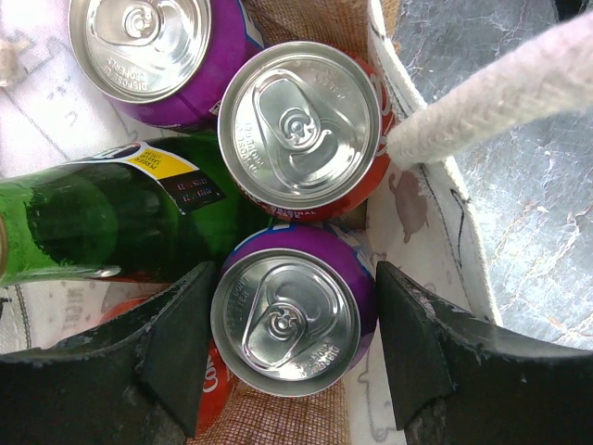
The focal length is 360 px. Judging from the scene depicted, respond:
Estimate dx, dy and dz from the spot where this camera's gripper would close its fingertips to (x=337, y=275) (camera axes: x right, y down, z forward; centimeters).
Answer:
(1.4, -0.2, -3.1)

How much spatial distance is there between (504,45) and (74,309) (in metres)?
0.257

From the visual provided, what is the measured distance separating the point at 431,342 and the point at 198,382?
0.244ft

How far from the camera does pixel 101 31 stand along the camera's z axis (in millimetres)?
125

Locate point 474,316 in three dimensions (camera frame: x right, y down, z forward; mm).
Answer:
(43, 24, 90)

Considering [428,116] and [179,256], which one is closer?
[428,116]

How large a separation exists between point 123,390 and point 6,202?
0.163 ft

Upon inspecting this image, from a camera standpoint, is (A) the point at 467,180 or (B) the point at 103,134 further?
(A) the point at 467,180

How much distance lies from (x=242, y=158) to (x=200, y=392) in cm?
7.8

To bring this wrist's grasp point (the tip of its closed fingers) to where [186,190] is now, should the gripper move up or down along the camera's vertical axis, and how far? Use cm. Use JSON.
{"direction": "up", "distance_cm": 3.0}

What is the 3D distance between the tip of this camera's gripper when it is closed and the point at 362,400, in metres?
0.141

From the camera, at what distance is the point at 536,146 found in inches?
8.26

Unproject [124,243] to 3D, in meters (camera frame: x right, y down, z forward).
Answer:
(-0.053, 0.006, 0.107)

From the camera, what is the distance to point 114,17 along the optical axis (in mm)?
123

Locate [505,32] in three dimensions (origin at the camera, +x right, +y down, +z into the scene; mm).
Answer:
(117, -109, 206)

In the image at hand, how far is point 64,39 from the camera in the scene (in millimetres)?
130

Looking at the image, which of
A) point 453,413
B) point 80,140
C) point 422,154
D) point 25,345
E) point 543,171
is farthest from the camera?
point 543,171

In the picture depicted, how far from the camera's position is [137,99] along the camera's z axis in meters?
0.126

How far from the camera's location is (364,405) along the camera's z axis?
0.240 meters

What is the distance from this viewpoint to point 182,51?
0.121 metres

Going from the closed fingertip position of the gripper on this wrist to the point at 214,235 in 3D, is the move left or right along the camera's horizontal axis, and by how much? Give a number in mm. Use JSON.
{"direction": "left", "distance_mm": 31}

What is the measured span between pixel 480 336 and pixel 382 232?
0.140 metres

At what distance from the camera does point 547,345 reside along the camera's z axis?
0.070 meters

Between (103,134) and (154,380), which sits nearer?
(154,380)

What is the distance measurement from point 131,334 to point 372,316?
0.079m

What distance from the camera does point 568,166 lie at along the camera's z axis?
0.208 meters

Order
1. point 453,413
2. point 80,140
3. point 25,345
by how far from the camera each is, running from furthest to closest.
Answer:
point 80,140 → point 25,345 → point 453,413
